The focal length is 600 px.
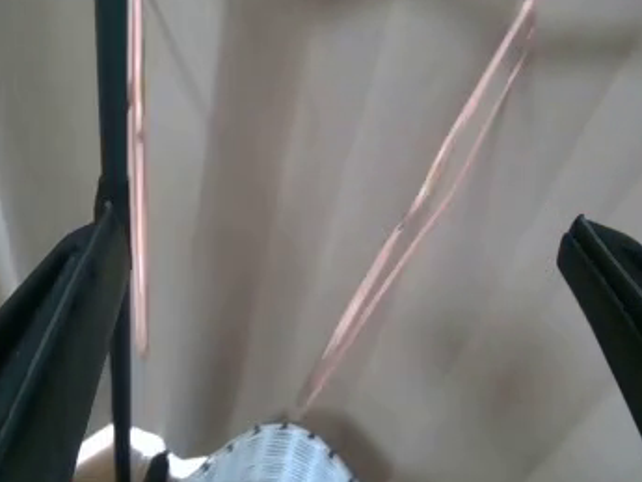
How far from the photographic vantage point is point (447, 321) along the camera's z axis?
837mm

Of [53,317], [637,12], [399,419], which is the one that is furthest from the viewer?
[399,419]

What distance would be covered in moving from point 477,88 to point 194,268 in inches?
16.83

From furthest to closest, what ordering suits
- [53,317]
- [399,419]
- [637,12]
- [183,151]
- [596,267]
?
[399,419], [183,151], [637,12], [596,267], [53,317]

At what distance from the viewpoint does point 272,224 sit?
2.416 feet

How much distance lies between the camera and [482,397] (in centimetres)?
96.4

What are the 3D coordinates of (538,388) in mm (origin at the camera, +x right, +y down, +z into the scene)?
(336, 228, 934)

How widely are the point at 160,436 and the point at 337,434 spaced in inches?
13.73

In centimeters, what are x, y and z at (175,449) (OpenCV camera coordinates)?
(-28.5, 40.9, 115.9)

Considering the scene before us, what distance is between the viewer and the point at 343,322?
859 millimetres

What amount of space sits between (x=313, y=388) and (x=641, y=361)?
851 millimetres

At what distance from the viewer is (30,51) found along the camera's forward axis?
60.9cm

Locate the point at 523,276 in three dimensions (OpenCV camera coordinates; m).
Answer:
(0.254, 0.045, 0.765)

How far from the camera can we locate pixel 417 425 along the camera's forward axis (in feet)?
3.401

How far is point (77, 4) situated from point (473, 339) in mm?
645

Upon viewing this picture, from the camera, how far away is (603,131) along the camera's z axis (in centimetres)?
61.1

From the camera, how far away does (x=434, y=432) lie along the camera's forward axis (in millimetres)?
1050

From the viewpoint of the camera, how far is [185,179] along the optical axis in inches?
27.53

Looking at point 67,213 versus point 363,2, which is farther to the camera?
point 67,213

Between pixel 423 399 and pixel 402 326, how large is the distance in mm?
192

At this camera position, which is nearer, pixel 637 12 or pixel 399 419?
pixel 637 12

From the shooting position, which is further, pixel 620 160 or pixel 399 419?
pixel 399 419

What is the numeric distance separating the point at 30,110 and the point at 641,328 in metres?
0.660
